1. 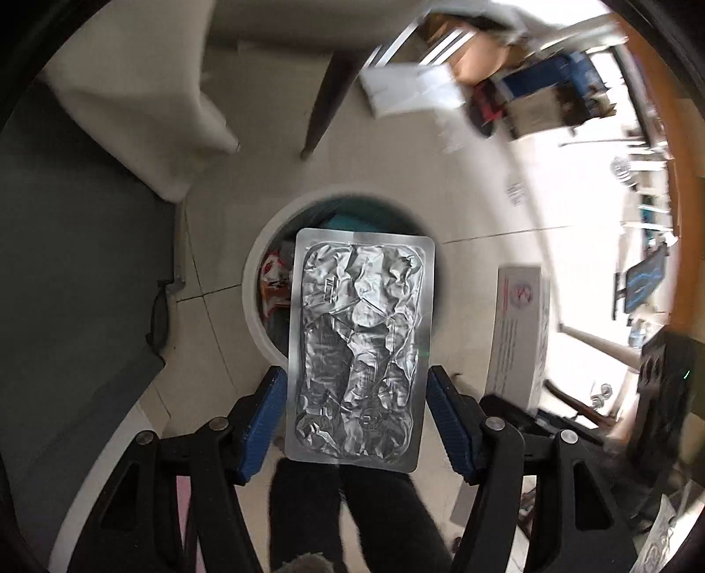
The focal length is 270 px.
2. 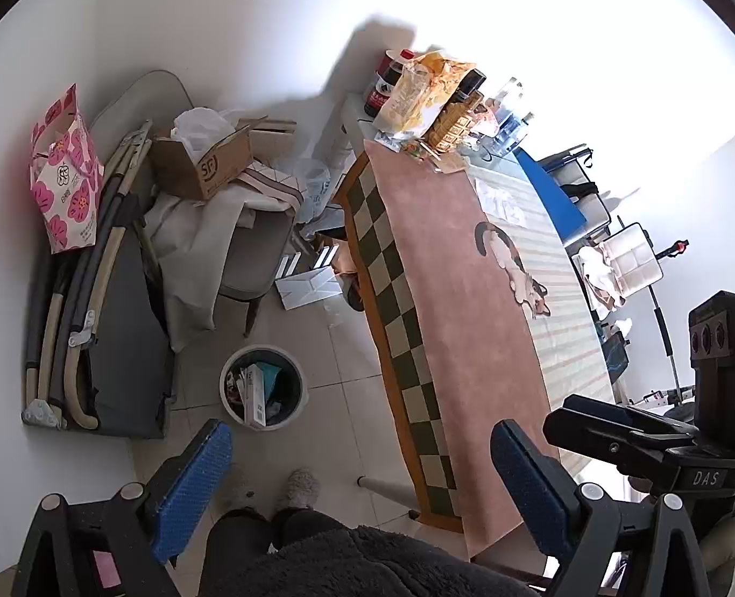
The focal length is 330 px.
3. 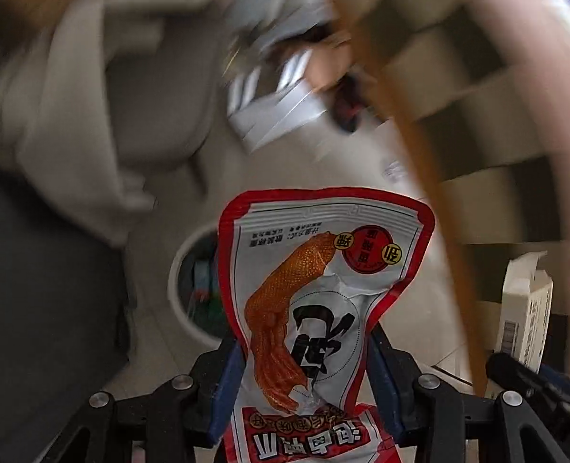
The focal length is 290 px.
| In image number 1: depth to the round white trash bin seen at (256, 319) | 279 millimeters. |
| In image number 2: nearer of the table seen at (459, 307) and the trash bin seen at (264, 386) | The table. |
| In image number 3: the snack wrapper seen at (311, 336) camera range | 117 millimeters. |
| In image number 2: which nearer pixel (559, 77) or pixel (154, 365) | Pixel (154, 365). |
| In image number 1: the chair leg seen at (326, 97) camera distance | 227 millimeters. |
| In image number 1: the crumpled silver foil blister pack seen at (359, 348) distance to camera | 133 millimeters. |
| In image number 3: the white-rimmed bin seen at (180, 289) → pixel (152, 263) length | 258 millimeters. |
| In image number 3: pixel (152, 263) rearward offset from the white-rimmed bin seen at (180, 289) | 203 millimeters. |
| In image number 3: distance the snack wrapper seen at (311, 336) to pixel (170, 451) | 78 millimeters. |
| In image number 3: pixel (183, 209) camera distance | 761 millimeters. |
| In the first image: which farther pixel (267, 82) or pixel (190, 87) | Pixel (267, 82). |
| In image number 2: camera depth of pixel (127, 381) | 538 millimeters. |
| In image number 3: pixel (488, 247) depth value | 227 millimeters. |
